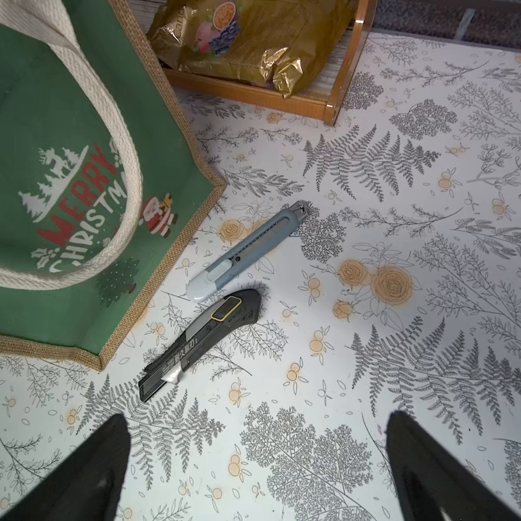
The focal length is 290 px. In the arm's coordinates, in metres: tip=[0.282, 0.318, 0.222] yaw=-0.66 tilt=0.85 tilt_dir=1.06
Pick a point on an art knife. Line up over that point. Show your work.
Art knife: at (283, 223)
Where the gripper would land: (290, 400)
Gap right in the image ≈ -0.001 m
Gap up in the image ≈ 0.179 m
Image right, in the arm's axes = (cos(yaw), sin(yaw)) = (cos(-0.66), sin(-0.66)) = (0.790, -0.613)
Image up, in the arm's axes = (-sin(yaw), cos(yaw)) = (0.613, 0.790)
Move = gap right × image right + gap up × image up = -0.001 × (0.790, -0.613) + 0.179 × (0.613, 0.790) = (0.109, 0.142) m
Goal = tip + move = (0.282, 0.318) + (0.109, 0.142) = (0.391, 0.460) m
Distance to move = √(0.109² + 0.142²) = 0.179 m
Lined up before the move (within 0.02 m)? 0.179 ≥ 0.02, so no
